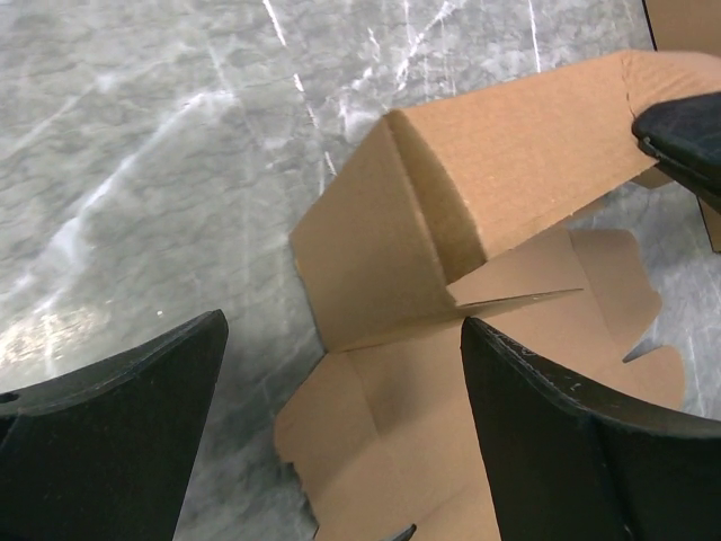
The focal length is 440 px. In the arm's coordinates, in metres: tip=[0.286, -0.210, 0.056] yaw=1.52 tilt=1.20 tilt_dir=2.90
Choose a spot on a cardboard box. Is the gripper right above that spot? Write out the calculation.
Cardboard box: pixel (434, 230)
Spot straight below the gripper: (298, 339)
Error right in the picture ≈ 0.004 m
Error up in the picture ≈ 0.018 m
Picture right, in the arm's axes = (cos(yaw), sin(yaw)) = (cos(1.52), sin(1.52)) = (0.051, 0.999)
Picture up, in the arm's axes = (-sin(yaw), cos(yaw)) = (-0.999, 0.051)
Move = error right × picture right + error up × picture up = 0.004 × (0.051, 0.999) + 0.018 × (-0.999, 0.051) = (-0.018, 0.005) m
Target = tip + move = (0.286, -0.210) + (-0.018, 0.005) = (0.268, -0.205) m
Distance to move = √((-0.018)² + 0.005²) = 0.019 m
Lined up (within 0.02 m)? 0.019 < 0.02, so yes
